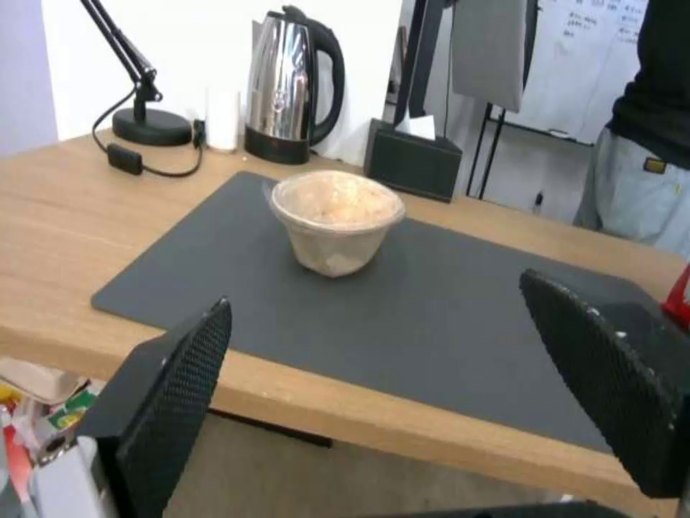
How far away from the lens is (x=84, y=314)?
28.7 centimetres

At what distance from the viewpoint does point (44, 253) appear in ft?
1.11

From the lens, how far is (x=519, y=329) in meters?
0.43

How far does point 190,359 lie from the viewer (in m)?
0.09

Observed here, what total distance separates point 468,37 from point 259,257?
1761mm

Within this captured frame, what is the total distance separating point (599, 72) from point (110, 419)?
3.15 metres

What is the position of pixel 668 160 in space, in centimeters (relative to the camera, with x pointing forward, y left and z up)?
(102.1, -94.1, 23.1)

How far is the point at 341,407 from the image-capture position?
0.27 metres

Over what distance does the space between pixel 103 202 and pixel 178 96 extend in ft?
1.64

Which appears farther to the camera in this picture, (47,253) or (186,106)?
(186,106)

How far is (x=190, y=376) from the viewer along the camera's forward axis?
0.09 metres

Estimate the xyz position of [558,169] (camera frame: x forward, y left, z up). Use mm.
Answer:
(2834, -1727, 587)

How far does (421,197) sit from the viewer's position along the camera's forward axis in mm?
783

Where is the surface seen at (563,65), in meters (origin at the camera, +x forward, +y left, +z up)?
(2.450, -1.528, 1.057)

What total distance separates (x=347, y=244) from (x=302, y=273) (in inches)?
2.67

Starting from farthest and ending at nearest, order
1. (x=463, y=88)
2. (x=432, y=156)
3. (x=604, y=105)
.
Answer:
(x=604, y=105), (x=463, y=88), (x=432, y=156)

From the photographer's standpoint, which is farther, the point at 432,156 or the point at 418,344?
the point at 432,156

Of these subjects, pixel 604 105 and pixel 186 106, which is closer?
pixel 186 106

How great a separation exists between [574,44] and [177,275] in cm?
292.4

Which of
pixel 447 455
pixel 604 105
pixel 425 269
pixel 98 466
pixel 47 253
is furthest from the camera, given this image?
pixel 604 105

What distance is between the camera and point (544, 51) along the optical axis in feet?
8.01

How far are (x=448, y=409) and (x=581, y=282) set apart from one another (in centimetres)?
45.2

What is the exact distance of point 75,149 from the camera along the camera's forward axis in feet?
1.84
